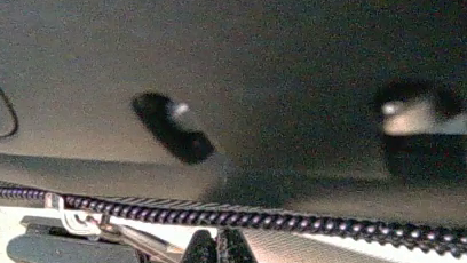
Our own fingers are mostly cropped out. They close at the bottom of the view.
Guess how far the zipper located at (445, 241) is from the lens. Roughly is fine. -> 3 in.
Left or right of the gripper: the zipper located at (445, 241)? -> Right.
